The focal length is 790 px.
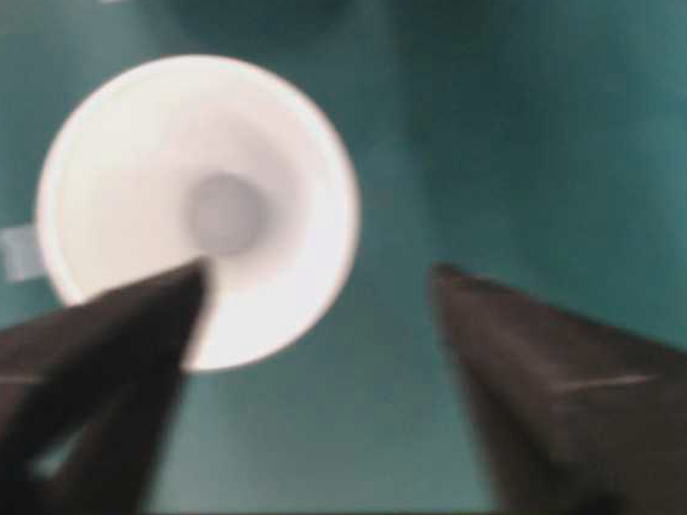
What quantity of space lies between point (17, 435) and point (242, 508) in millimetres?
204

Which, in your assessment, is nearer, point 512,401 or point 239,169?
point 512,401

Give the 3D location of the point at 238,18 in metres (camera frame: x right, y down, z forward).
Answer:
(-0.035, -0.079, 0.261)

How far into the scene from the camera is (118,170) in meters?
0.233

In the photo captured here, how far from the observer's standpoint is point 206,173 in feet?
0.858

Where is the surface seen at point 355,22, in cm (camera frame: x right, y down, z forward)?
(0.4, -7.8, 26.2)

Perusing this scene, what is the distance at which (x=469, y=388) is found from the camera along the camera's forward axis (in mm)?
136

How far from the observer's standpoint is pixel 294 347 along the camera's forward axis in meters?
0.270

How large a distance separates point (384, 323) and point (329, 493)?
6.2cm

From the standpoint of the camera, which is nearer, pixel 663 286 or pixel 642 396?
pixel 642 396

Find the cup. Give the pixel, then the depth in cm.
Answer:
(196, 205), 26.4 cm

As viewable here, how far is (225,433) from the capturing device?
0.888ft

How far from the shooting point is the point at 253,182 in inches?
10.37

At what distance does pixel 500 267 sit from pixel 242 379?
96 mm

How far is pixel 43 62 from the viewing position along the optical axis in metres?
0.260

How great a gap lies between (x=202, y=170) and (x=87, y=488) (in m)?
0.156

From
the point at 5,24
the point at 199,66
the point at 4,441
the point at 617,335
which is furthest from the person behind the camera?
the point at 5,24

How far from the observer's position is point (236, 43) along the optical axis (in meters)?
0.261
